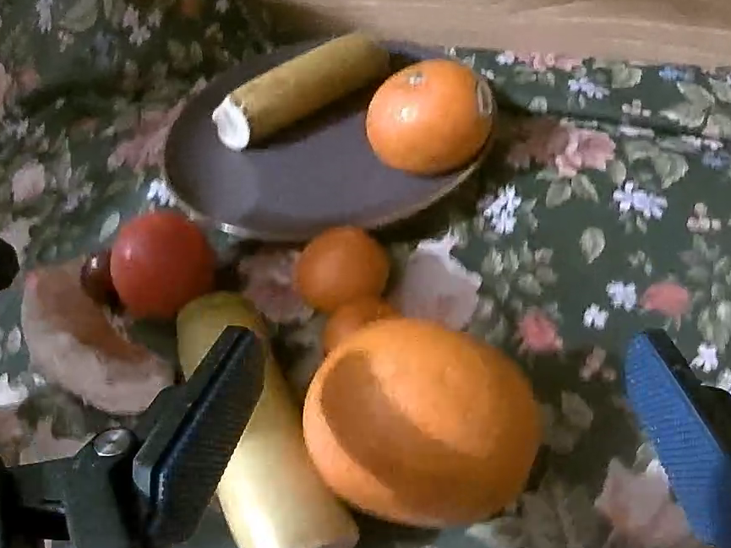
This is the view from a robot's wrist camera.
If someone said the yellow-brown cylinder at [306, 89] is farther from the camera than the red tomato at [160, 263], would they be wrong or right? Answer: right
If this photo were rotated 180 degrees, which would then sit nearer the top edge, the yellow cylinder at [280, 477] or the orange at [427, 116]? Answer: the yellow cylinder
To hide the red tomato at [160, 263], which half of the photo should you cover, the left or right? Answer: left
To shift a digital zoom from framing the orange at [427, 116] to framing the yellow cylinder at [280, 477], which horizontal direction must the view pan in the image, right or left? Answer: left
